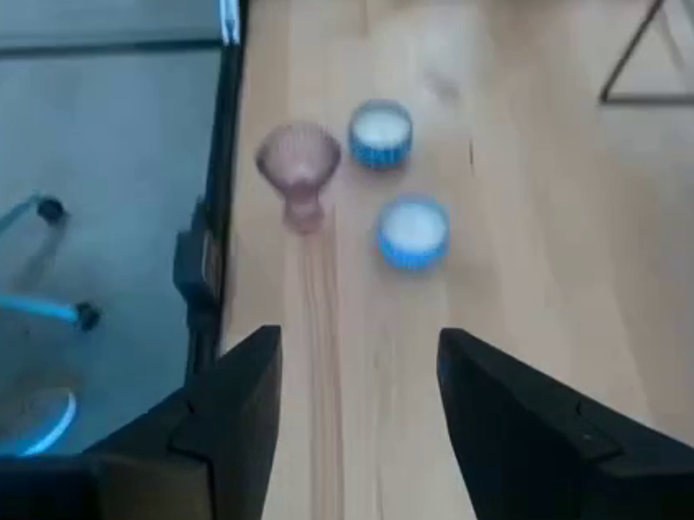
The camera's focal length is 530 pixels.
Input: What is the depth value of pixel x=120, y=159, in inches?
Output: 61 inches.
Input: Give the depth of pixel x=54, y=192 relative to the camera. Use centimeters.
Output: 149 centimeters.
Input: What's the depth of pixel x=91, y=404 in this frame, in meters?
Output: 1.20 meters.
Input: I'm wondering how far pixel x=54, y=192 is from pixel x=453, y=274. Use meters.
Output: 1.40 meters.
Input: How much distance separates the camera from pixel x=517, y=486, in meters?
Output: 0.08 meters.
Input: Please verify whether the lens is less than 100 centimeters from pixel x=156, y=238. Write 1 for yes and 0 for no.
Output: 0
